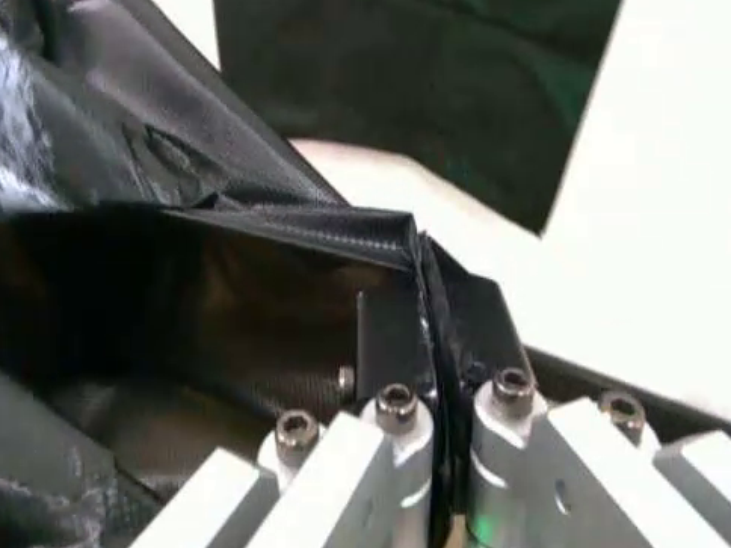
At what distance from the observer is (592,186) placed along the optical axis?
1.499ft

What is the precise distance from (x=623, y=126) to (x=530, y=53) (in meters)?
0.11

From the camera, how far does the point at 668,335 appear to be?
0.52 m

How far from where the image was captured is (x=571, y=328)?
556 millimetres

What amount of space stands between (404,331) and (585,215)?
0.42 m

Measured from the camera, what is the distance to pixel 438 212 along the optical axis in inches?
20.77

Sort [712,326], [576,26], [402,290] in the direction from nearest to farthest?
1. [402,290]
2. [576,26]
3. [712,326]

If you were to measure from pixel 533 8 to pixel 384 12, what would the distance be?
113 mm

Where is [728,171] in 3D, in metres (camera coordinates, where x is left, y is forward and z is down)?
(-0.306, 0.410, -0.065)

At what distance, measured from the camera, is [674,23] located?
1.200 ft

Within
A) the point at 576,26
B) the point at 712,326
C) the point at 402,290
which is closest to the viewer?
the point at 402,290

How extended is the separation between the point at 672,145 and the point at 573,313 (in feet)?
0.57

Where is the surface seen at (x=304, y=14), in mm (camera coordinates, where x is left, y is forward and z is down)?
(50, 405, -161)

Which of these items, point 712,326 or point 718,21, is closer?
point 718,21

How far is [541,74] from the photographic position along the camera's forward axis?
376mm

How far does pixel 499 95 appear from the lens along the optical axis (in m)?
0.40

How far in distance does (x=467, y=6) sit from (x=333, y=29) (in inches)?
4.39

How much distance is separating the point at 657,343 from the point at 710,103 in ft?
0.70

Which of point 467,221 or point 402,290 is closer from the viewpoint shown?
point 402,290

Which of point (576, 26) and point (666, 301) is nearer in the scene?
point (576, 26)

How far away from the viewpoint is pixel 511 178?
16.99 inches

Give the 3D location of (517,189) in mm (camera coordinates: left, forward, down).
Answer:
(-135, 436, -56)

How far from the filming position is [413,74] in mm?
412
